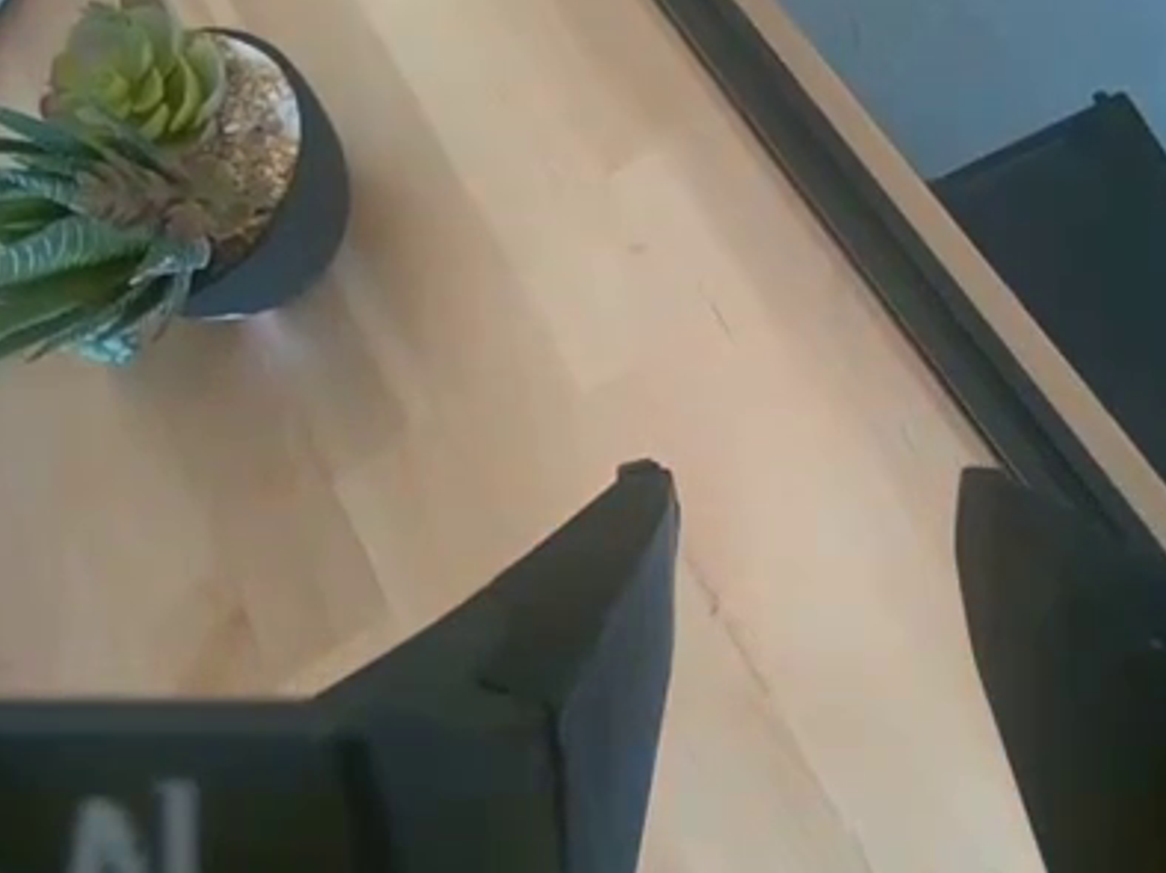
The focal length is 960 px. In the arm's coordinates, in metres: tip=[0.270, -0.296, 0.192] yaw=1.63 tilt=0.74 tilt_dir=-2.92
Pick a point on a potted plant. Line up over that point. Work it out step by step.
Potted plant: pixel (152, 199)
Where the gripper would land: (851, 666)
Gap right in the image ≈ -0.194 m
Gap up in the image ≈ 0.126 m
Image right, in the arm's axes = (cos(yaw), sin(yaw)) = (cos(1.63), sin(1.63)) = (-0.059, 0.998)
Image up, in the arm's axes = (-sin(yaw), cos(yaw)) = (-0.998, -0.059)
Move = gap right · image right + gap up · image up = -0.194 · (-0.059, 0.998) + 0.126 · (-0.998, -0.059) = (-0.114, -0.201) m
New position = tip + move = (0.270, -0.296) + (-0.114, -0.201) = (0.156, -0.497) m
Length of the move = √((-0.114)² + (-0.201)²) = 0.231 m
Lined up already (within 0.02 m)? 0.231 ≥ 0.02, so no
